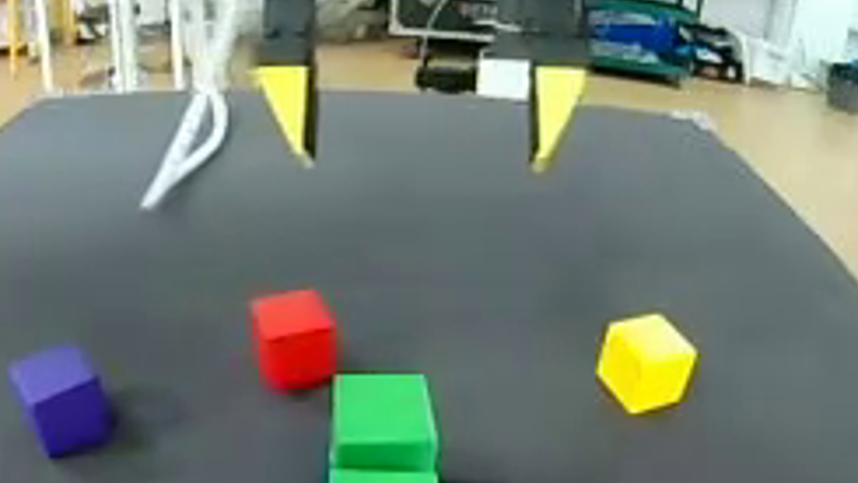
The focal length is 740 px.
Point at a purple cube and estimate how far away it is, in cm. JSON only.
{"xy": [64, 400], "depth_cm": 27.3}
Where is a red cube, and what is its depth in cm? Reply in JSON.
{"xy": [292, 320], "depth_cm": 31.6}
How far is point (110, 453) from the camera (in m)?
0.285
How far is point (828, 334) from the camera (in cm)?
37.9
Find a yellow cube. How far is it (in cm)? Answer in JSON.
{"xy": [649, 358], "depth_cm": 30.5}
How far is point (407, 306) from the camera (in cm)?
38.1
